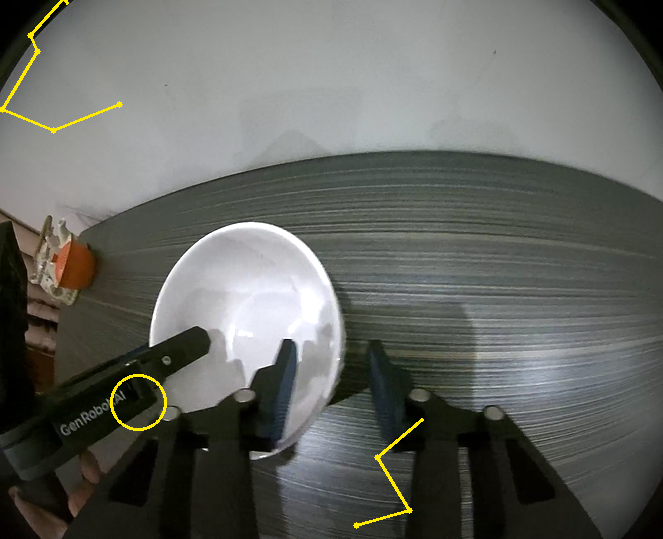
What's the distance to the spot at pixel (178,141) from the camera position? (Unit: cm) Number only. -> 18.2
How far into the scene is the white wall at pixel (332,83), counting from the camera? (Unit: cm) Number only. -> 13.4
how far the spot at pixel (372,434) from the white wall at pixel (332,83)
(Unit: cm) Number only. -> 22.5
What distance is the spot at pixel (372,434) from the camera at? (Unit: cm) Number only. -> 13.4
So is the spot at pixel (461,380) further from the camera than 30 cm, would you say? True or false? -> false
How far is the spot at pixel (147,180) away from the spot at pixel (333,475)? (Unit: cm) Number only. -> 34.9
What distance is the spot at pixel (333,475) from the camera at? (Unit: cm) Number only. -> 13.0
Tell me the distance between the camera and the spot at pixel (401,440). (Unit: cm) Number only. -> 6.5
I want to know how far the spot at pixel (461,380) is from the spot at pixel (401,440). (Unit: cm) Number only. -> 8.7
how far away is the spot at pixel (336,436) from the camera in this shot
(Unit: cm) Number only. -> 13.9
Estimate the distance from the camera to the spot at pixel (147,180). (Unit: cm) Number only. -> 23.3
